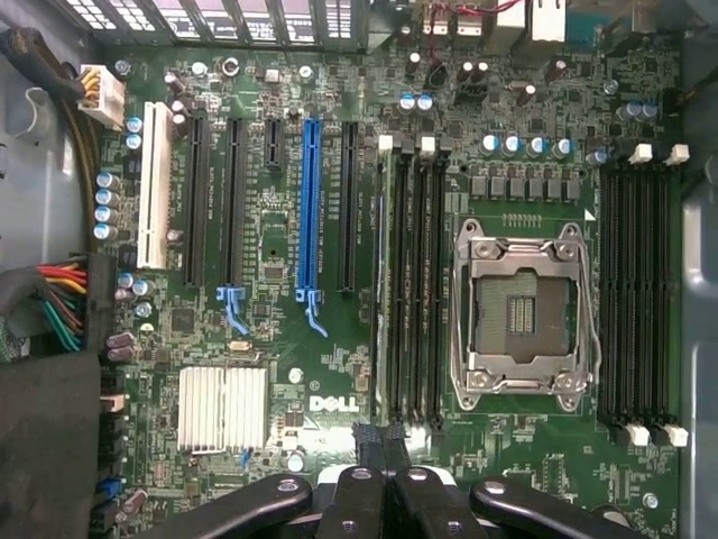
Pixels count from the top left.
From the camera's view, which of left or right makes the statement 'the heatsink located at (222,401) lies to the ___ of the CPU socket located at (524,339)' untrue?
Right
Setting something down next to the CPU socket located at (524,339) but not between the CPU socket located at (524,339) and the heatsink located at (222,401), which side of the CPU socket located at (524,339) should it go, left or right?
Right
